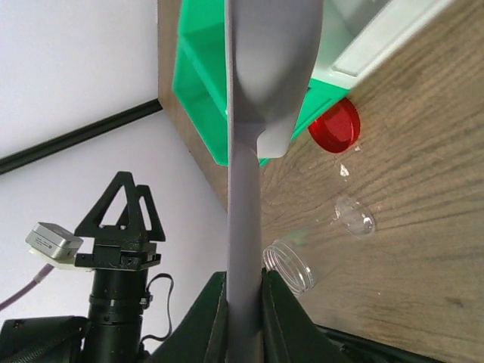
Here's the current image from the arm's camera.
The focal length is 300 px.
What advance is still needed to bring the fingertips level with the small white scrap at (343, 172)? Use mm. Format: JSON
Answer:
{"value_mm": 246}
For alignment with the small white scrap at (343, 172), what lateral step should the arm take? Use mm. Format: JSON Positive means left.
Answer:
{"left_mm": -116}
